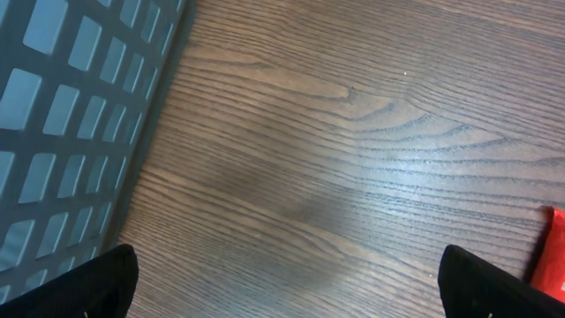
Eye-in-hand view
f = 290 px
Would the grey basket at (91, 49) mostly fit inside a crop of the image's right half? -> No
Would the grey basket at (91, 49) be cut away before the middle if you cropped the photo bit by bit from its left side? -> Yes
